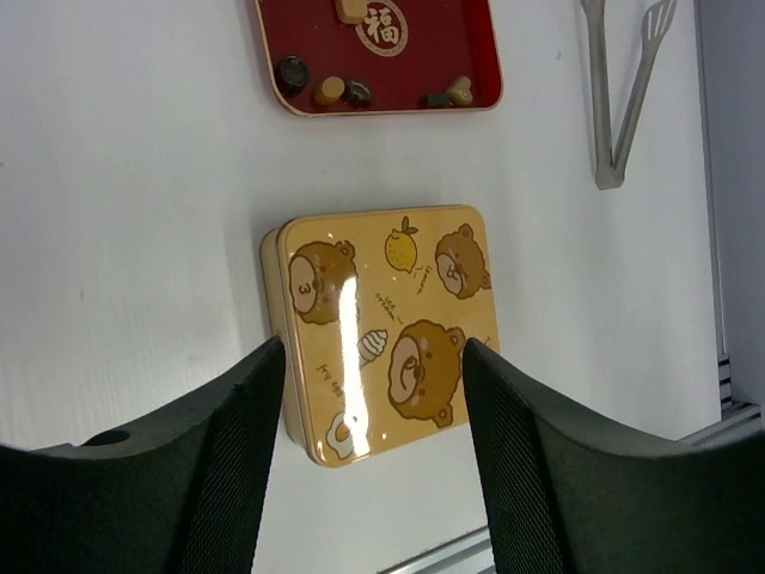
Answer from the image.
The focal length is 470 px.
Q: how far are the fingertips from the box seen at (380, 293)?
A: 20.4 cm
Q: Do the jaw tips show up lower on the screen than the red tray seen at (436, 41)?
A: yes
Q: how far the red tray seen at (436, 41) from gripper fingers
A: 40.0 cm
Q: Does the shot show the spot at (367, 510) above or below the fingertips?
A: below
